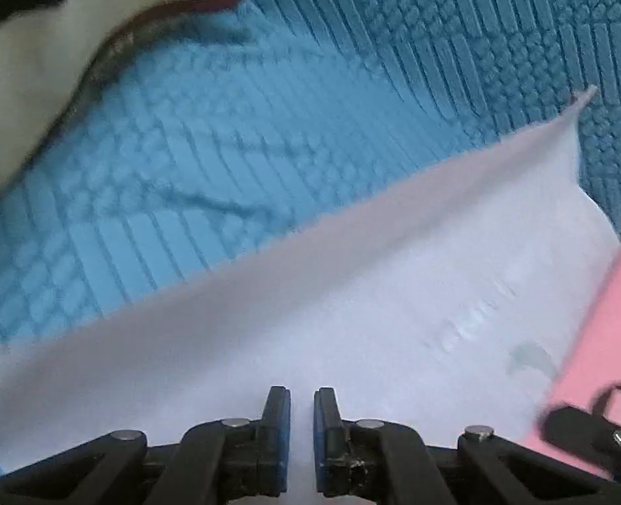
**Quick one: depth of the surface at <378, 174>? (in centimetres)**
26.8 cm

**The surface at <58, 51> is how far from the camera? (in centimetres)**
17.8 cm

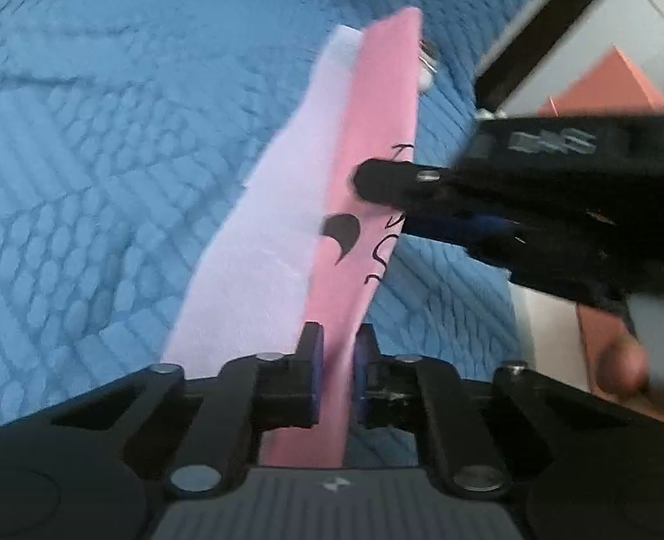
**Quick one: depth of the surface at <302, 193>? (in centimetres)**
22.6 cm

**The surface at <528, 468> is how far from the camera? (in centimetres)**
7.1 cm

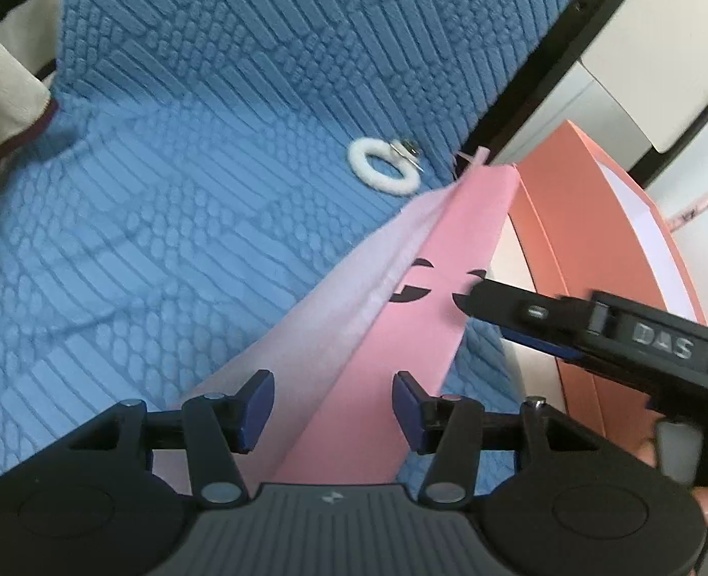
**Quick one: depth of the surface at <205, 86>? (in centimetres)**
22.7 cm

**The surface at <189, 383> is how far from the camera? (in centimetres)**
16.7 cm

